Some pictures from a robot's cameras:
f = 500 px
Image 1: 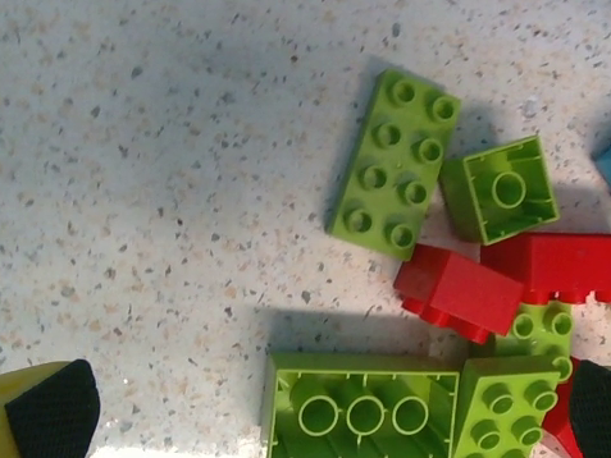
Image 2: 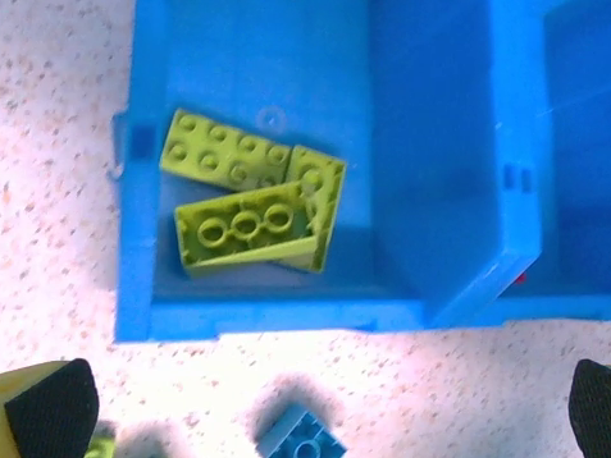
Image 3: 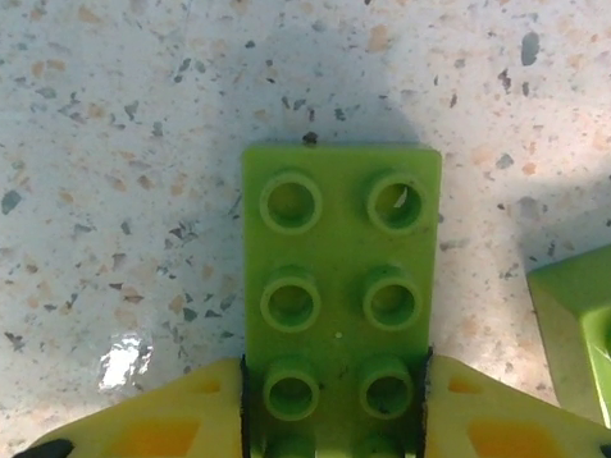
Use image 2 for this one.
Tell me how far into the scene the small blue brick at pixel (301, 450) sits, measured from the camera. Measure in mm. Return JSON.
{"result_mm": 260}
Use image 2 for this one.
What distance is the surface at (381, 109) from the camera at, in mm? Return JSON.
{"result_mm": 293}
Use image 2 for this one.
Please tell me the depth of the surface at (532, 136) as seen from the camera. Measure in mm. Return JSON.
{"result_mm": 205}
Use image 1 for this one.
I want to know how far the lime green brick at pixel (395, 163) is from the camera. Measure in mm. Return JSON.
{"result_mm": 176}
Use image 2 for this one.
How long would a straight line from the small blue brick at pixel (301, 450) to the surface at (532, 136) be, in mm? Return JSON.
{"result_mm": 190}
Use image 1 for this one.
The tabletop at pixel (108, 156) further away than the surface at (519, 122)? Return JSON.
{"result": false}
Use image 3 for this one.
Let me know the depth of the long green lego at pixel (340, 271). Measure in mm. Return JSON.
{"result_mm": 81}
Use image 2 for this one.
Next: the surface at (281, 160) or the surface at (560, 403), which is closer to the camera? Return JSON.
{"result": "surface at (281, 160)"}
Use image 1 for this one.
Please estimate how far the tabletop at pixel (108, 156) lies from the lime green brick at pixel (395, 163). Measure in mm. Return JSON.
{"result_mm": 98}
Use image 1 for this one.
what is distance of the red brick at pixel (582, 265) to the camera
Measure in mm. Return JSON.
{"result_mm": 168}
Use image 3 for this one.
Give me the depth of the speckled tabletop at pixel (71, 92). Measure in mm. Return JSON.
{"result_mm": 85}
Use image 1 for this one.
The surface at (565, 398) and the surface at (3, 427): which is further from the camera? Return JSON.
{"result": "surface at (565, 398)"}
